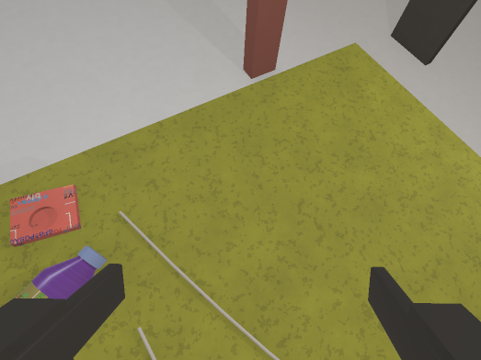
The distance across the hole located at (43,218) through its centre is 3.3 cm.
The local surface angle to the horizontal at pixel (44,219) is 0°.
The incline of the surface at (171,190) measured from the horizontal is 0°.
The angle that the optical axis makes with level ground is 62°.
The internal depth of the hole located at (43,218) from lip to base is 0.5 cm.
